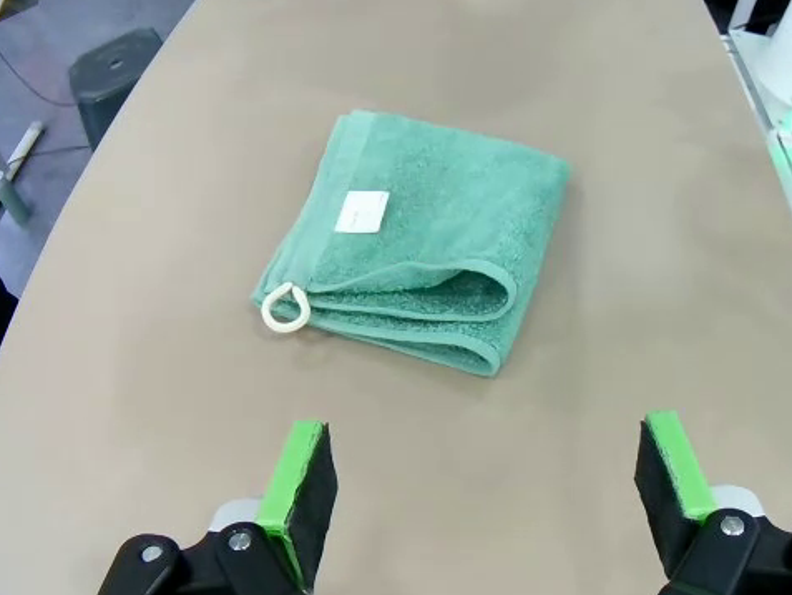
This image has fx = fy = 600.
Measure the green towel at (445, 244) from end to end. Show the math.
Real size ≈ 16.6 cm
Opposite edges: (308, 201), (537, 274)
Size in the image = √((537 - 308)² + (274 - 201)²) = 240 px
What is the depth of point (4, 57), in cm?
198.5
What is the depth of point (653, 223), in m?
0.434
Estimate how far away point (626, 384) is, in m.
0.357
